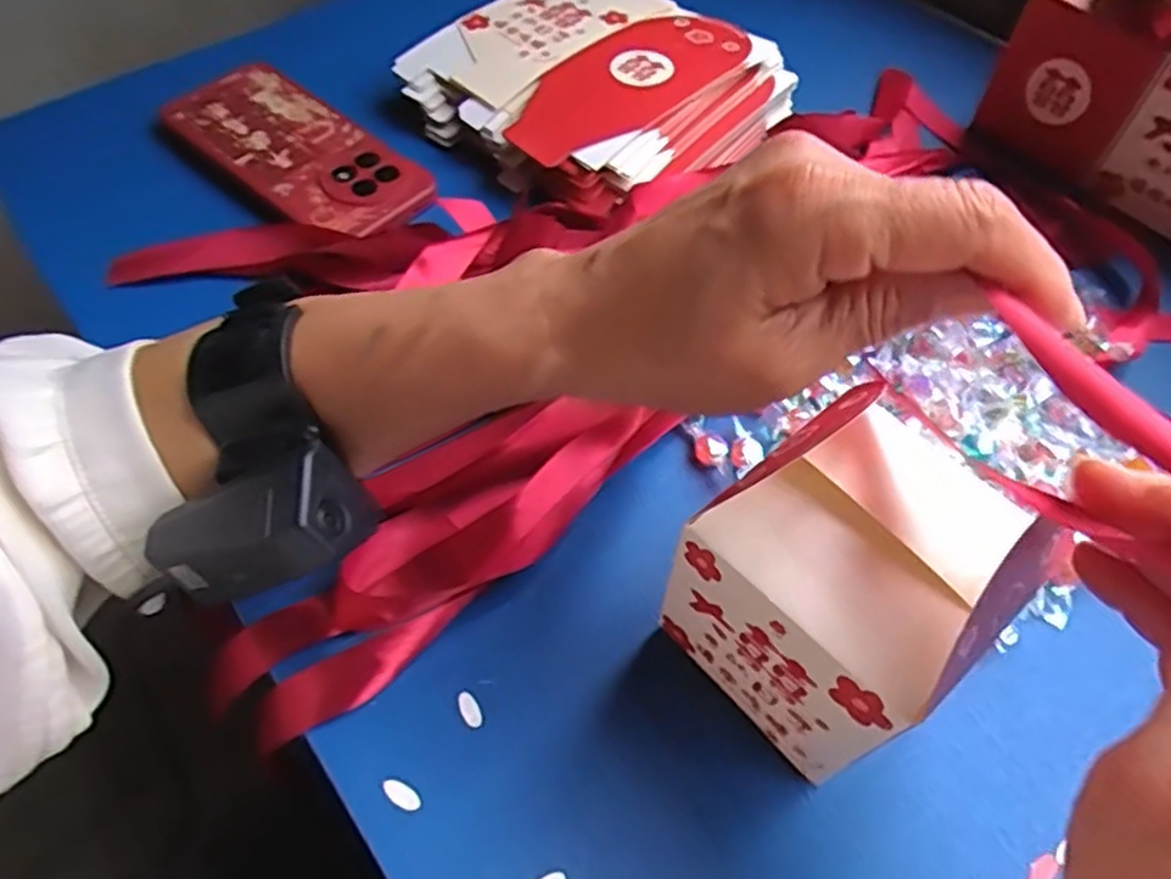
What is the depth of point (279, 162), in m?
0.43
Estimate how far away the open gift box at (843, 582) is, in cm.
25.4
